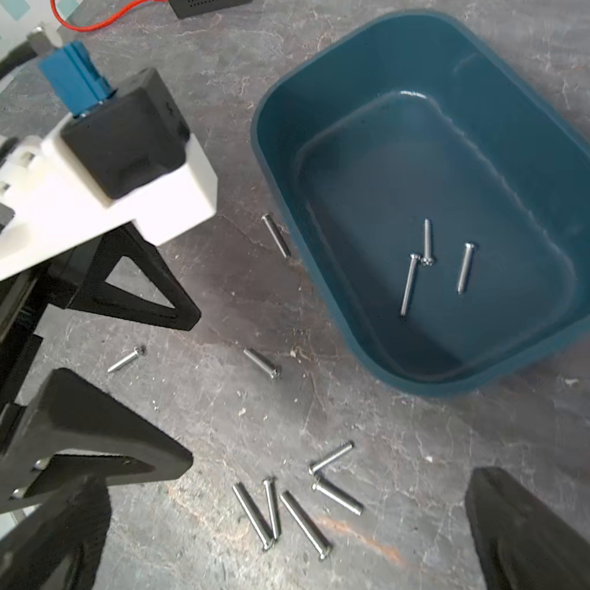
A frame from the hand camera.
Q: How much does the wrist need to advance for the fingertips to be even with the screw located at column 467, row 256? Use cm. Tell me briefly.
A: The screw located at column 467, row 256: 19.1 centimetres.
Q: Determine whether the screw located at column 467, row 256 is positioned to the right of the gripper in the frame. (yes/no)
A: Yes
